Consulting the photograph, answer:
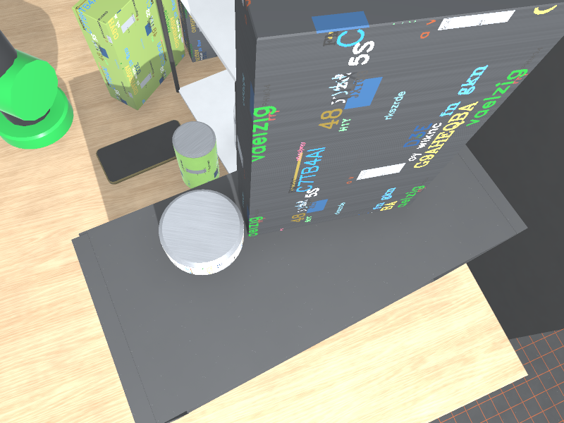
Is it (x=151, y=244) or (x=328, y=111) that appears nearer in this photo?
(x=328, y=111)

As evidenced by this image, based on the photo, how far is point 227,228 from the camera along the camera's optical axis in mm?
425

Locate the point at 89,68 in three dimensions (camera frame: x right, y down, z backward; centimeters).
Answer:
(-37.6, -27.9, -82.7)

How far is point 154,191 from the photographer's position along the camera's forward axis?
737mm

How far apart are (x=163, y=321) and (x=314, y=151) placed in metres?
0.232

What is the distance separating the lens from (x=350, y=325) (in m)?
0.660

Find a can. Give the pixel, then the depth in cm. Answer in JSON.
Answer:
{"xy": [196, 153], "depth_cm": 63.5}

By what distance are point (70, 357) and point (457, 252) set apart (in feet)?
1.824

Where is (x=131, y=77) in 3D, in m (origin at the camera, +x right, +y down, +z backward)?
(-0.260, -0.231, -0.730)

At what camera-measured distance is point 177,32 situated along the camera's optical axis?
791 mm

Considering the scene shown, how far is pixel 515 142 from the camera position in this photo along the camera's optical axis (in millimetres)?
1004

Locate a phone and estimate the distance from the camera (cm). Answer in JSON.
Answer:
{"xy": [138, 153], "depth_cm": 75.4}

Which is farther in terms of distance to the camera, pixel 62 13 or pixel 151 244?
pixel 62 13

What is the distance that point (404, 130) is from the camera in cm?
32.1

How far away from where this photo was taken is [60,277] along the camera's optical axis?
26.24 inches

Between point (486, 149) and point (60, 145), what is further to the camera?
point (486, 149)

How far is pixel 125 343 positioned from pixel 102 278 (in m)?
0.071

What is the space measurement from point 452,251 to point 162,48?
611 mm

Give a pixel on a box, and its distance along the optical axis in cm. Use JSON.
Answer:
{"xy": [130, 44], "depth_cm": 68.4}

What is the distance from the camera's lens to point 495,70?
27.5 centimetres
